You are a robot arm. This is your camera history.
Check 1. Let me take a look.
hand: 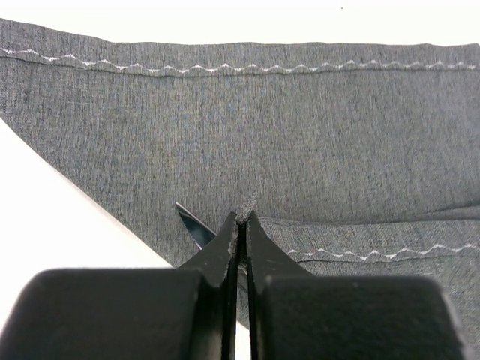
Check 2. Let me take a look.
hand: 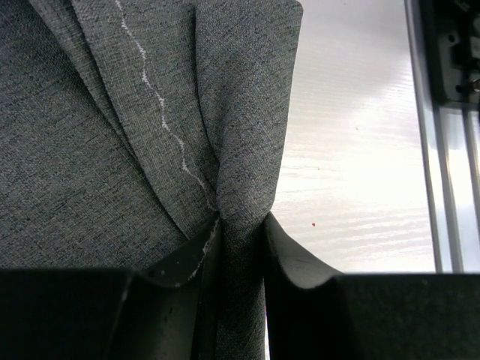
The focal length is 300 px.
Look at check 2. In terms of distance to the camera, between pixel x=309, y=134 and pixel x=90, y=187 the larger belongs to pixel x=309, y=134.
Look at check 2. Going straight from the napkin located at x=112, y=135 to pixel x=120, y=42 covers 4cm.
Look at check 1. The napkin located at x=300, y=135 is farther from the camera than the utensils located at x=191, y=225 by 3cm.
